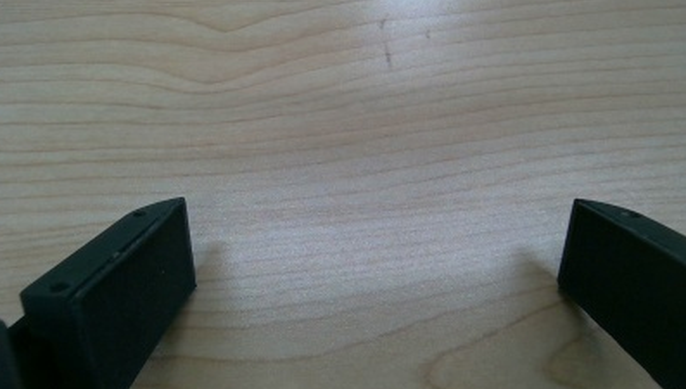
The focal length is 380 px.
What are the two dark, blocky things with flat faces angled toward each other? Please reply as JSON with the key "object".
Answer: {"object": "gripper fingers"}
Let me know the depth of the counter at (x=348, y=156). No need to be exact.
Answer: Roughly 11 cm.
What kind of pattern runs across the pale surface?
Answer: Wavy wood grain lines
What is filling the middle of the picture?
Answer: It is a bare, light-coloured surface that looks like a tabletop.
